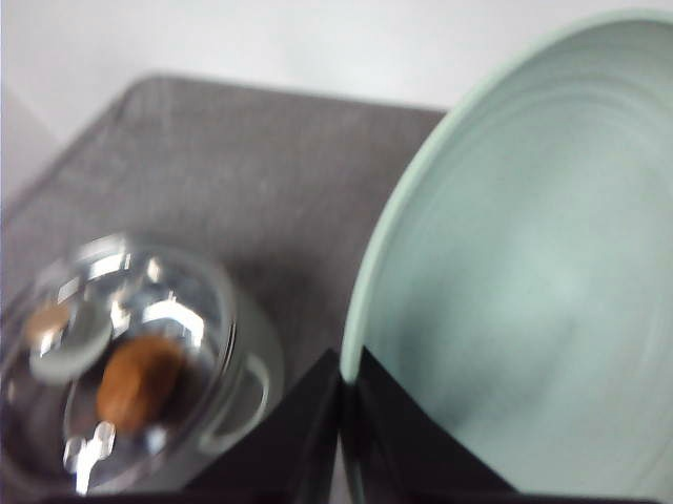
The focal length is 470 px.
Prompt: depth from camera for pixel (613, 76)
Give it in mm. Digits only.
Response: 141

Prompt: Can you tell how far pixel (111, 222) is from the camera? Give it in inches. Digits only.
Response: 27.0

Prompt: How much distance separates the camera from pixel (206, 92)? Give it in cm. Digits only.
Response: 83.0

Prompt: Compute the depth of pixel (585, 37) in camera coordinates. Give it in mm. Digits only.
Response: 126

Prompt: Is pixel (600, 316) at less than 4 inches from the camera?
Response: nope

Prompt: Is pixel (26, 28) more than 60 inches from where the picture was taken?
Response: nope

